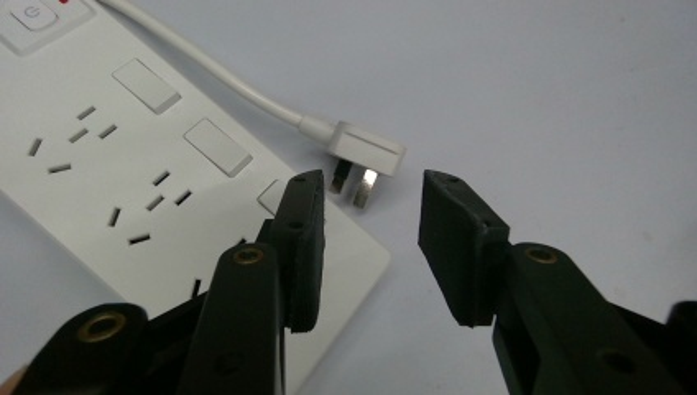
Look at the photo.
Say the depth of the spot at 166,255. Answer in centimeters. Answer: 14.4 cm
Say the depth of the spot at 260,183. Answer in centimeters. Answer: 16.1 cm
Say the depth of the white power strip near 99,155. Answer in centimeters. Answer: 15.0 cm
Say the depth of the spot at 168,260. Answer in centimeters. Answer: 14.3 cm
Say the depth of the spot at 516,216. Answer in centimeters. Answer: 21.1 cm
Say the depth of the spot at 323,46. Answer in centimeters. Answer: 22.1 cm
